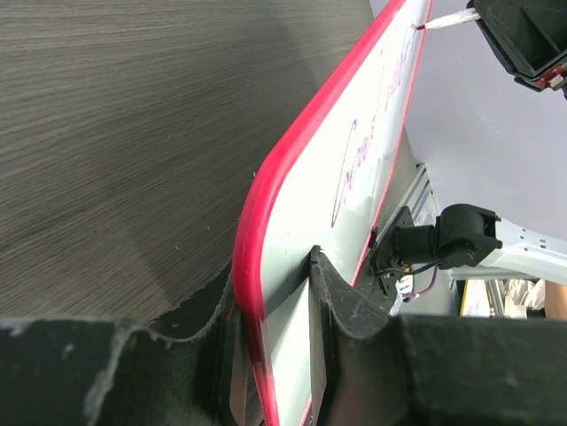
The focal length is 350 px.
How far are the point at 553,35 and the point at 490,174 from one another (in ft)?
1.73

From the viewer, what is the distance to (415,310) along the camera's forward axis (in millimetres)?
644

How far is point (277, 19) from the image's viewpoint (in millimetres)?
408

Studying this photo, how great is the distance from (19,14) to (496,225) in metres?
0.56

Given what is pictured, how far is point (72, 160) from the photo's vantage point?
0.689 ft

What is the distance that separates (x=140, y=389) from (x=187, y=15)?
32.9 centimetres

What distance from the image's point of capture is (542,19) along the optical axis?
278 mm

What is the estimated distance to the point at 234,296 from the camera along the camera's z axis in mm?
93

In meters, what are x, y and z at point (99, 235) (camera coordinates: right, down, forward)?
(-0.116, 0.013, 0.217)

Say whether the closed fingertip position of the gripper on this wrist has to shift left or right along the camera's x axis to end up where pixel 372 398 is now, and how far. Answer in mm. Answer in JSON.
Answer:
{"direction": "right", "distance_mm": 16}

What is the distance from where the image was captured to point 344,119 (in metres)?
0.13

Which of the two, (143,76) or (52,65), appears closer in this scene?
(52,65)

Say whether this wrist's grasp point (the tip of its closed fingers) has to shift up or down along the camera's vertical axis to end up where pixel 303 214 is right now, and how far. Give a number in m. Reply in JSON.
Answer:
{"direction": "up", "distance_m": 0.018}

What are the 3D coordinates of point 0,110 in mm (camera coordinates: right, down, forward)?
(-152, -56, 185)

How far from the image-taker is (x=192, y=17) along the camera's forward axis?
11.89 inches

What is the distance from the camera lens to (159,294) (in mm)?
244

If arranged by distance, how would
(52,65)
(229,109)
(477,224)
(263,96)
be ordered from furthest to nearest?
(477,224), (263,96), (229,109), (52,65)

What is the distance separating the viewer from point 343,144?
0.14 meters

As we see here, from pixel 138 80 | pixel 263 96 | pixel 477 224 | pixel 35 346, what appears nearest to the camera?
pixel 35 346

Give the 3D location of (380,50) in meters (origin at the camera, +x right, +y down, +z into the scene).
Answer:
(0.046, -0.078, 0.164)

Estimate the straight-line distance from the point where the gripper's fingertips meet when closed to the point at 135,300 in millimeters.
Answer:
131

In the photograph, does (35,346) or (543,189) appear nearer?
(35,346)

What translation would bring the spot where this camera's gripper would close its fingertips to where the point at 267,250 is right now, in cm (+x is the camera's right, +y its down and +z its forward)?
(-0.1, -0.9, -5.7)

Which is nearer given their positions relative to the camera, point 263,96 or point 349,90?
point 349,90

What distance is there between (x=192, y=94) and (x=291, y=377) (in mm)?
233

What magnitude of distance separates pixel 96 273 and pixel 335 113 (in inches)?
7.00

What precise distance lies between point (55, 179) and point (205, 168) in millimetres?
116
